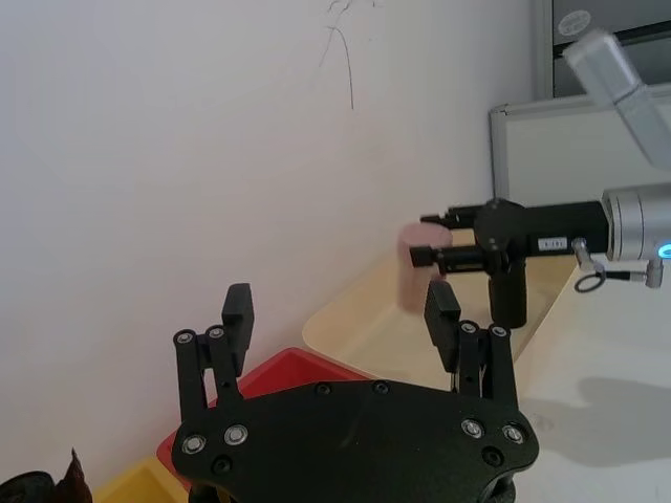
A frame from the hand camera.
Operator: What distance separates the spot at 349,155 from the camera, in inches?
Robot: 24.0
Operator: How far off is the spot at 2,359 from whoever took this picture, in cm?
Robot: 33.6
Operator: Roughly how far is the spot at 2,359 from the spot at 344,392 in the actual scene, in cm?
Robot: 35.9
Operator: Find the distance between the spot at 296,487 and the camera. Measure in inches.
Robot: 3.5
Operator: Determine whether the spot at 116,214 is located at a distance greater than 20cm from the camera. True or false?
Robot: true
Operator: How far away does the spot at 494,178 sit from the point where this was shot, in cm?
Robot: 98.2
